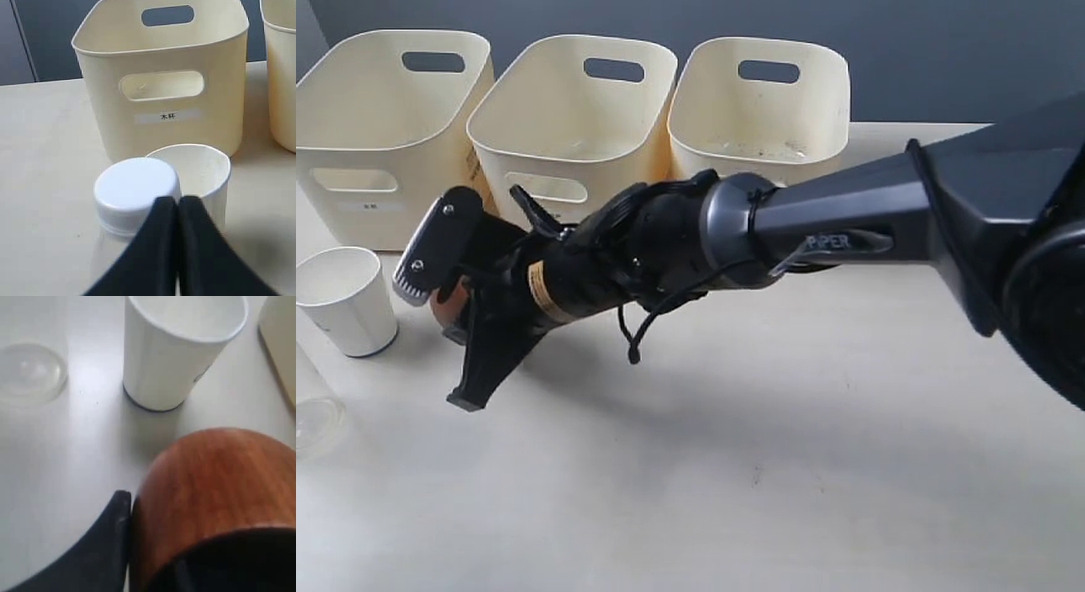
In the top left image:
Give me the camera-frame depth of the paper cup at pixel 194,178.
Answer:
34.6cm
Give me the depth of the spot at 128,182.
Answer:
19.2cm
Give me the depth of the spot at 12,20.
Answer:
100.1cm
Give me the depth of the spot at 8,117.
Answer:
65.8cm
